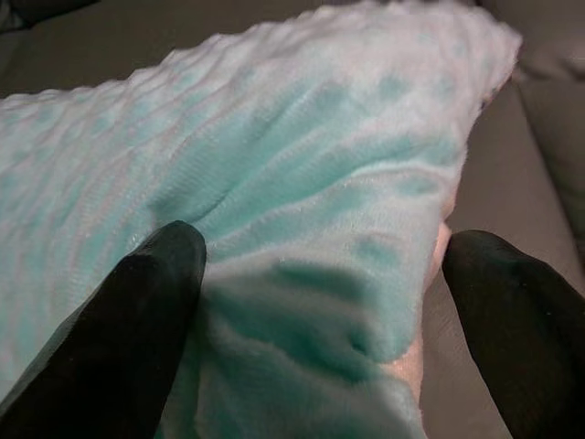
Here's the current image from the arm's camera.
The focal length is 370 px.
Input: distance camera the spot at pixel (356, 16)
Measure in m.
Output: The spot at pixel (356, 16) has a depth from the camera of 0.145 m.
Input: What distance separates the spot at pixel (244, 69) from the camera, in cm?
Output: The camera is separated from the spot at pixel (244, 69) by 12.7 cm.
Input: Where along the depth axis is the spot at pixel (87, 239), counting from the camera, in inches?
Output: The range from the camera to the spot at pixel (87, 239) is 4.4 in.
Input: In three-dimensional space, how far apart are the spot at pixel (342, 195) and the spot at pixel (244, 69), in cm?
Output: Measured in 3D, the distance from the spot at pixel (342, 195) to the spot at pixel (244, 69) is 6.6 cm.
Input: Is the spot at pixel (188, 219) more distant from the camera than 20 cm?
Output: no
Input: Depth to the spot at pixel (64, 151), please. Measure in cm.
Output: The camera is separated from the spot at pixel (64, 151) by 15.7 cm.
